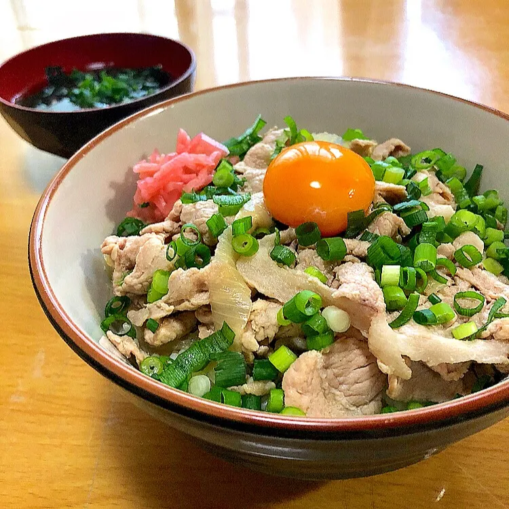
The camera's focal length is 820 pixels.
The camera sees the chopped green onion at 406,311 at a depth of 257 millimetres.
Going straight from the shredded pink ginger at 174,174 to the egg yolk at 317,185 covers 69 millimetres.
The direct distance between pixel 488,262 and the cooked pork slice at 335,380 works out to 75 millimetres.
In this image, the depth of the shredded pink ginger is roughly 321 millimetres.
